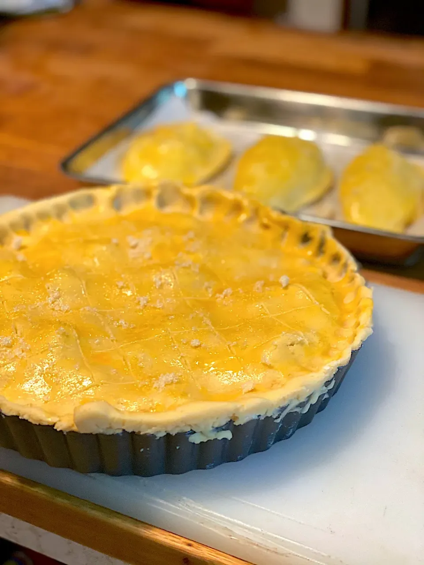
<question>Give the depth of the point at (375, 446) relative to the camera. In cm, please.</question>
<answer>63.5 centimetres</answer>
<question>Give the depth of the unbaked pie at (176, 155) relative to the camera. In cm, please.</question>
<answer>92.0 centimetres</answer>
<question>Give the depth of the point at (249, 360) relative to the camera. In cm, please.</question>
<answer>61.9 centimetres</answer>
<question>Give the depth of the point at (187, 293) relative to the camera. In cm, please.</question>
<answer>66.3 centimetres</answer>
<question>Give the depth of the point at (419, 435) relative to the camera. In cm, please.</question>
<answer>64.1 centimetres</answer>
